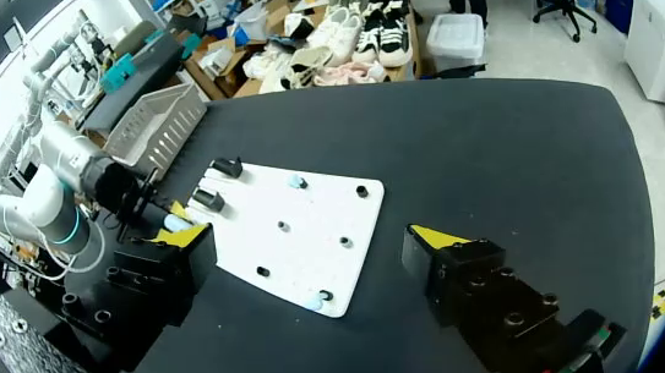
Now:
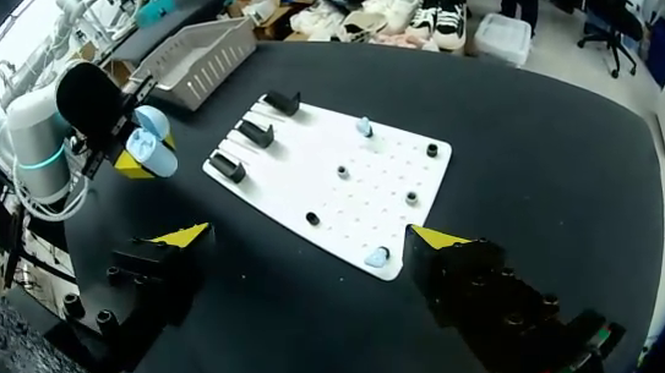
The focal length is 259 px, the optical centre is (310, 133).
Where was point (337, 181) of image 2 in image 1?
[279, 235]
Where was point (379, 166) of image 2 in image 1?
[314, 215]
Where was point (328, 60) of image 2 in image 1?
[270, 114]
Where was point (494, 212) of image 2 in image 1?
hidden
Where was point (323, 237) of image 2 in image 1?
[275, 286]
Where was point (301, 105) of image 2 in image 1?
[245, 166]
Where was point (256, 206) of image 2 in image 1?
[218, 265]
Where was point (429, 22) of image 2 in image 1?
[373, 44]
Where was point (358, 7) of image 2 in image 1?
[303, 44]
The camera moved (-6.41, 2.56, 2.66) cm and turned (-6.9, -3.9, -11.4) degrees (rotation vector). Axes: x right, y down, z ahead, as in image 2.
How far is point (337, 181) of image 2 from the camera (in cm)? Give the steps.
Same point in image 1: (279, 235)
Lens distortion: too large to triangulate
Depth by eye ≈ 27.6 cm
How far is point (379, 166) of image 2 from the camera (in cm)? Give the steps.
Same point in image 1: (314, 215)
Lens distortion: small
Without the rotation = (314, 215) rotated by (6.9, 3.9, 11.4) degrees = (318, 183)
Parallax in x = 318 − 379 = -61 px
Pixels from centre = 318 − 310 = 8 px
Depth = (focal length × move right − pixels from centre × move ahead) ÷ parallax = (259 × (-6.41) − 8 × 2.66) ÷ (-61) = (-1660.19 − 21.28) ÷ (-61) = -1681.47 ÷ (-61) = 27.6 cm
